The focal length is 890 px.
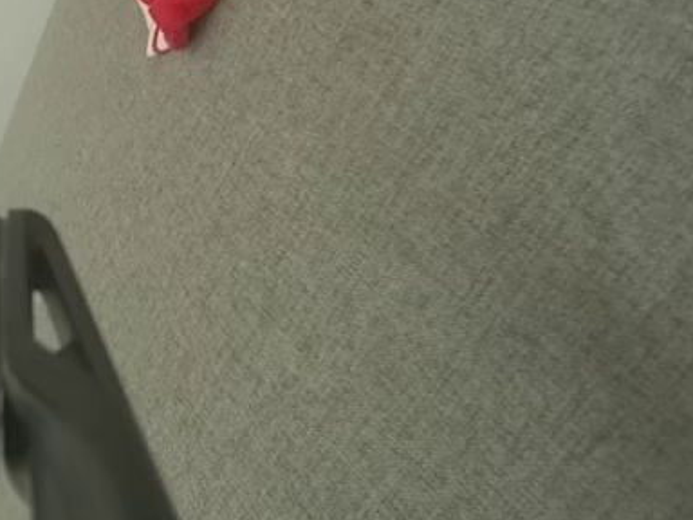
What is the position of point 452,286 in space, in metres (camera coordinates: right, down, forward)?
(0.017, 0.004, 0.176)

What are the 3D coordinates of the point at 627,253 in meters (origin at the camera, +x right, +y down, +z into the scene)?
(0.039, -0.002, 0.155)

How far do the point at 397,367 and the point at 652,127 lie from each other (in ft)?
0.198

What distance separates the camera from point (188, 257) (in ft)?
0.760

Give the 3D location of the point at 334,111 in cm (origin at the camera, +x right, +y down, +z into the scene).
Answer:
(-0.2, -3.2, 20.1)

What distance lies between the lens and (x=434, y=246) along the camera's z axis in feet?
0.589

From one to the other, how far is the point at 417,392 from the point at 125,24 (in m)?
0.164

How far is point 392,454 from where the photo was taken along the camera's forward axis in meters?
0.181

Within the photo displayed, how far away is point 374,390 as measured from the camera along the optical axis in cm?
18.6

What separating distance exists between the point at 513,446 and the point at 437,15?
80mm

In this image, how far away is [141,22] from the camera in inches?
10.64

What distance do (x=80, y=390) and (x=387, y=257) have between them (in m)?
0.113

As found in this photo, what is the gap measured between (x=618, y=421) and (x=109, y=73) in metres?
0.191

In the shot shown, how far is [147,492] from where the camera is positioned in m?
0.071

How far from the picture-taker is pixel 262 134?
8.53 inches

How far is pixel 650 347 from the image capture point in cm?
15.1

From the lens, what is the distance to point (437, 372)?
0.176 metres
